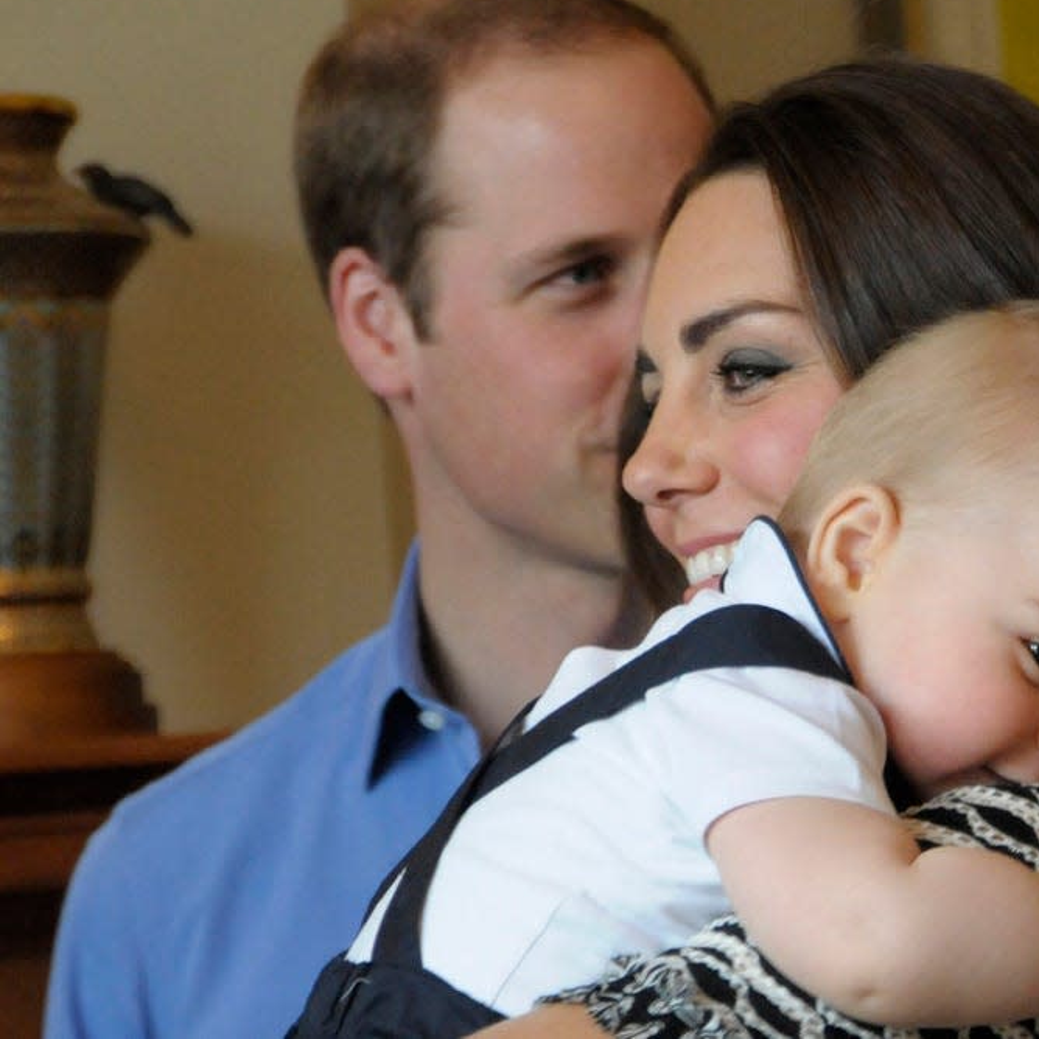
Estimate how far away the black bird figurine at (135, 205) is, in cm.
500.4
